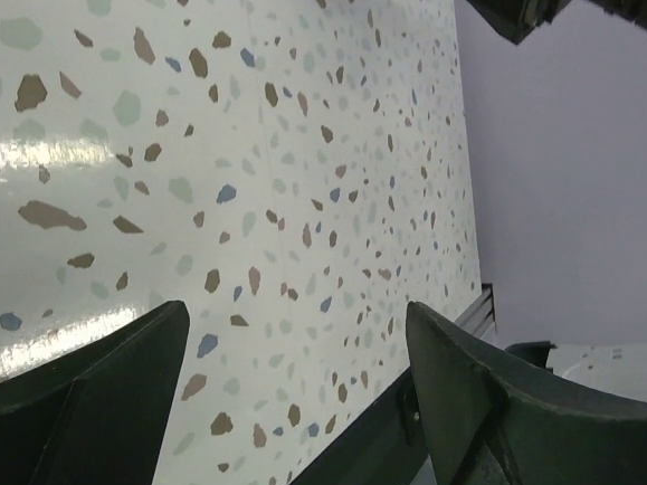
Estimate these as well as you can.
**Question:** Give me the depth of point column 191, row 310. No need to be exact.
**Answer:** About 277 millimetres.

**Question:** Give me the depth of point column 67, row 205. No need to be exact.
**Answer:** About 217 millimetres.

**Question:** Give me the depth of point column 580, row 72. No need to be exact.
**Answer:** About 661 millimetres.

